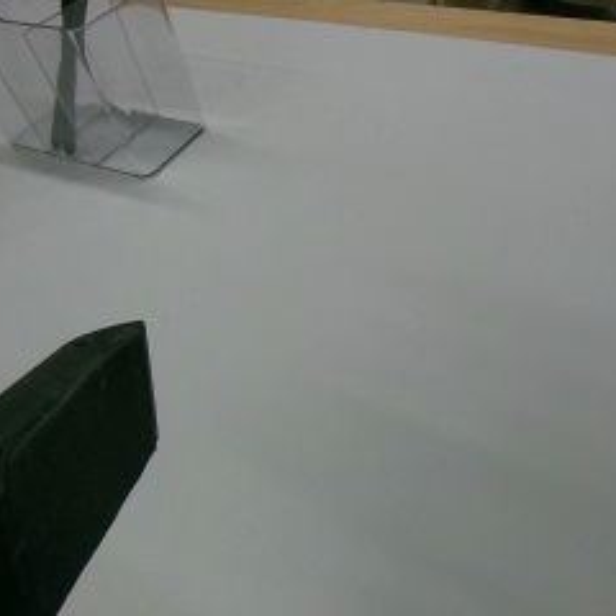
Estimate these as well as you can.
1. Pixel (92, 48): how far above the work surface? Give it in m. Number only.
0.076
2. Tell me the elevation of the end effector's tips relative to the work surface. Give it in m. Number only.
0.092
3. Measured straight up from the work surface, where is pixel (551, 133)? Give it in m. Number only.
0.000
